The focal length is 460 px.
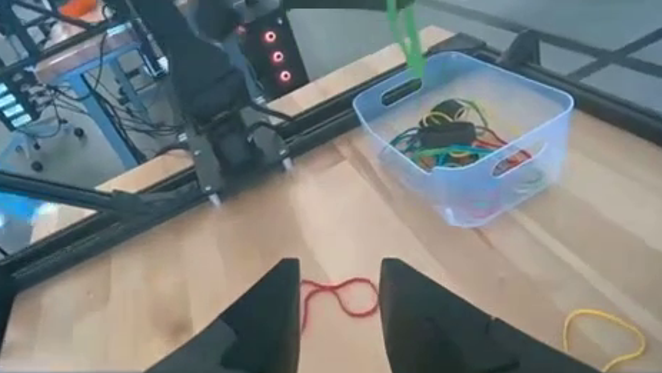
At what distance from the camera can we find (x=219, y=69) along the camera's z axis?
1.803 ft

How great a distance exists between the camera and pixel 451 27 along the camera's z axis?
9.224 ft

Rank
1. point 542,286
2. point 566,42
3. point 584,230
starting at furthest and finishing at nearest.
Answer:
point 566,42, point 584,230, point 542,286

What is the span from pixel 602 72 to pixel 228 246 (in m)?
2.017

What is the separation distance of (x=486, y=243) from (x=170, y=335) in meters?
0.315

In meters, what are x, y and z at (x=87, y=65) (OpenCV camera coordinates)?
(-0.878, -0.438, 1.632)

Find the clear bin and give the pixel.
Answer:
(465,152)

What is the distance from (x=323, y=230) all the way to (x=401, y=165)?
0.353 ft

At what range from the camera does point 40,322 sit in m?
0.520

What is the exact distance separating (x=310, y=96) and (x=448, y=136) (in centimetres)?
31.4

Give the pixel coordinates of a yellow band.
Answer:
[601, 330]

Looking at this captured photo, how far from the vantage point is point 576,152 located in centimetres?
48.5

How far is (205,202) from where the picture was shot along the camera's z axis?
61.4 centimetres

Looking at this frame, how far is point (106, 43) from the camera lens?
1.606 meters

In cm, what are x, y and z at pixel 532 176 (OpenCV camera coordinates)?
(18.3, -0.9, 43.7)

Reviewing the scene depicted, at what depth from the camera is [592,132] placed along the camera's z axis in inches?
19.77

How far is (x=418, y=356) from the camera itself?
85 millimetres

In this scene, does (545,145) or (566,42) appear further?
(566,42)

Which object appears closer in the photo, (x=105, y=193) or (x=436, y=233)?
(x=436, y=233)
